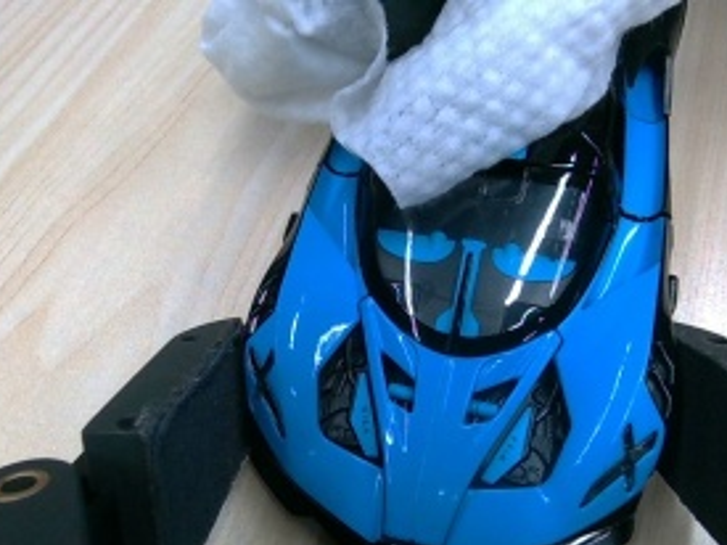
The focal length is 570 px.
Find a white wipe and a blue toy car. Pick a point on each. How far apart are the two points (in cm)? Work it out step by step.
White wipe: at (503, 72), depth ≈ 8.4 cm
Blue toy car: at (461, 369), depth ≈ 7.9 cm
Difference across the image ≈ 4.4 cm
Depth difference = 8.4 - 7.9 = 0.5 cm
Total distance = √(difference across the image² + depth difference²) = √(4.4² + 0.5²) = 4.4 cm
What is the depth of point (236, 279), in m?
0.125
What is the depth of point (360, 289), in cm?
8.4
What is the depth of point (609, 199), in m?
0.086
